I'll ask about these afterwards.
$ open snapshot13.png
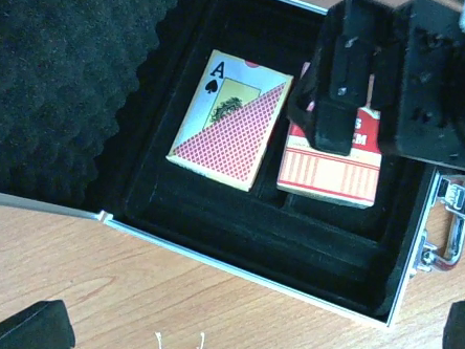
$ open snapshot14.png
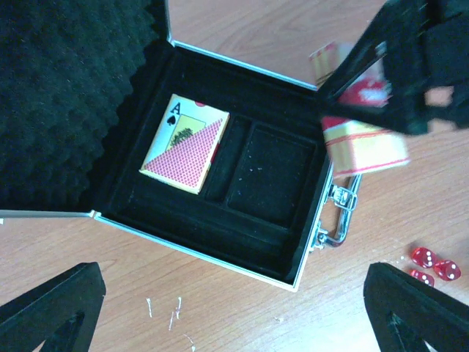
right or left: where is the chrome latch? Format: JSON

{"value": "right"}

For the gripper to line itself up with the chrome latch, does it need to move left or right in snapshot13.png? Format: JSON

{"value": "right"}

